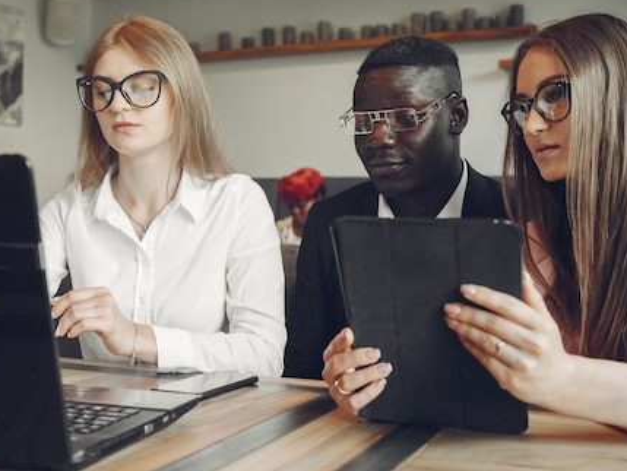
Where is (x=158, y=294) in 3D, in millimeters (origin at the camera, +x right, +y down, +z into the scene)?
(-330, 126, 1618)

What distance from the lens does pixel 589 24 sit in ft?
3.97

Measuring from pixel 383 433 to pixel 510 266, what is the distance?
23 centimetres

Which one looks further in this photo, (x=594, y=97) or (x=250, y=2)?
(x=250, y=2)

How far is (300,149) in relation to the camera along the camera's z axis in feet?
19.9

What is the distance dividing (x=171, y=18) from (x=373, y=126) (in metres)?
5.31

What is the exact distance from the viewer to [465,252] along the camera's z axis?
0.75 m

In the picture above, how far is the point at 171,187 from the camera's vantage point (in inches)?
67.5

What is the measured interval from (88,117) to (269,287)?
0.59m

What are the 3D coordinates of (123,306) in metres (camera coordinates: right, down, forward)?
(-0.40, 0.15, 1.61)

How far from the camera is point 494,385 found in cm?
82

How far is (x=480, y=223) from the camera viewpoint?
2.42 ft

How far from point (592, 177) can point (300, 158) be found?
16.3 feet

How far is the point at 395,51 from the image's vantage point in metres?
1.76

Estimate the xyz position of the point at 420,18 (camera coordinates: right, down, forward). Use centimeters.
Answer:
(78, -158, 565)

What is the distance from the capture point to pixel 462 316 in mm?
772

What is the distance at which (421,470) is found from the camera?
0.70 m

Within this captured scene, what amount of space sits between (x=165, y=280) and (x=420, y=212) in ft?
1.97

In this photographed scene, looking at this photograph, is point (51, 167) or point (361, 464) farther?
point (51, 167)

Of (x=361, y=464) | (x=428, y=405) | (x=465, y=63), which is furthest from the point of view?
(x=465, y=63)

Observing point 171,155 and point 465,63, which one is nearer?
point 171,155

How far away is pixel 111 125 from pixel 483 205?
843 millimetres

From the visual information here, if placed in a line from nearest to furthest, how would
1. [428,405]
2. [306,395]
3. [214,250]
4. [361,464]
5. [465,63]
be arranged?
[361,464] < [428,405] < [306,395] < [214,250] < [465,63]
